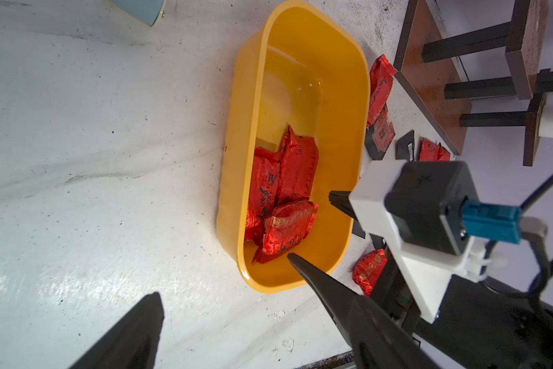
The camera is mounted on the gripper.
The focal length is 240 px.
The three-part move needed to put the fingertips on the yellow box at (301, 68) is 5cm right, 6cm up and 25cm forward.
